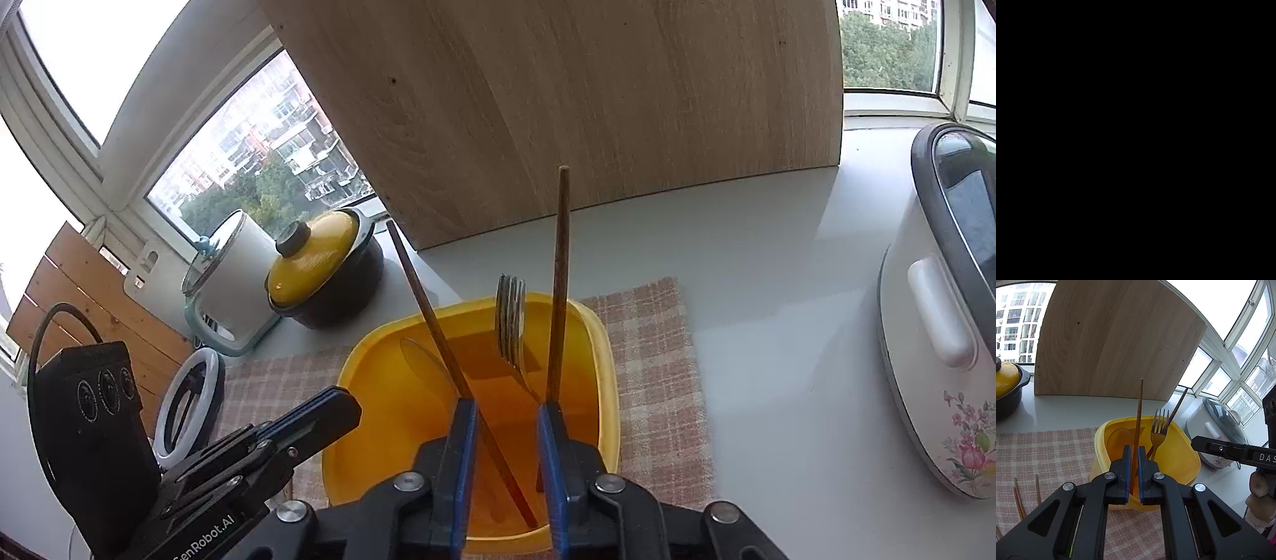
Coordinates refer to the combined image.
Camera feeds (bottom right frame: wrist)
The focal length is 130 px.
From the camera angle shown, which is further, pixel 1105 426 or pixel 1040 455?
pixel 1040 455

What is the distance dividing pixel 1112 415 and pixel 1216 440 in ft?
0.972

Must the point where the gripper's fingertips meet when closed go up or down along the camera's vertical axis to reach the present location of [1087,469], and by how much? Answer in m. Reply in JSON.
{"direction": "down", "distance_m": 0.068}

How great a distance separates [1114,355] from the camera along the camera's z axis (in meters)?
0.338

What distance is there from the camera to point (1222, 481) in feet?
1.288

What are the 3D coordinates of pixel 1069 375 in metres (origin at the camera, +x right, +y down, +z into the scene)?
(-0.179, -0.119, 0.311)

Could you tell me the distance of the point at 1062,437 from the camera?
0.255 m

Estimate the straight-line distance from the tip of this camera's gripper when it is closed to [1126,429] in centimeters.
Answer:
6.2

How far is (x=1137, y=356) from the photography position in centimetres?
37.5

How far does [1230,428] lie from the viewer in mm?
382

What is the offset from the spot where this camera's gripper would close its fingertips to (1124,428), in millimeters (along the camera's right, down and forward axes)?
(-14, -20, 52)

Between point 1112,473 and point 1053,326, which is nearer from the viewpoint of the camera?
point 1112,473

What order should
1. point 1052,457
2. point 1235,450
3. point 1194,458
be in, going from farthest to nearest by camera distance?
point 1052,457
point 1194,458
point 1235,450

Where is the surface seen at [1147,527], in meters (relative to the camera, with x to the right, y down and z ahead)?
(0.025, 0.212, 0.197)

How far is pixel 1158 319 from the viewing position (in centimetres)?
30.9

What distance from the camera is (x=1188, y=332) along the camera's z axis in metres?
0.391

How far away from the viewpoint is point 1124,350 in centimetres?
34.2

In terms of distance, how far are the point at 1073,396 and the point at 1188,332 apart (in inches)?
18.28

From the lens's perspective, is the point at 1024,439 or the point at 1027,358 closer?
the point at 1024,439

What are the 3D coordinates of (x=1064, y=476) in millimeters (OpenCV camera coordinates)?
(-130, 106, 203)

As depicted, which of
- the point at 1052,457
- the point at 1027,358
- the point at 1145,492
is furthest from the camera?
the point at 1027,358

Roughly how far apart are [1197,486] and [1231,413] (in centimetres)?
46.2

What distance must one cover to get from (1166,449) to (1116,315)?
334 millimetres

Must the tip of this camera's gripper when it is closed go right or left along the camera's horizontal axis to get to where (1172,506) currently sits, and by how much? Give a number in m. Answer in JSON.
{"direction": "right", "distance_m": 0.021}

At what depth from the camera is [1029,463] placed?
178 mm

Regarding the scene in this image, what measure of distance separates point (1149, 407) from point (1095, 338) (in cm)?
31.7

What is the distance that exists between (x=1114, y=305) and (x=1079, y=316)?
9.2 cm
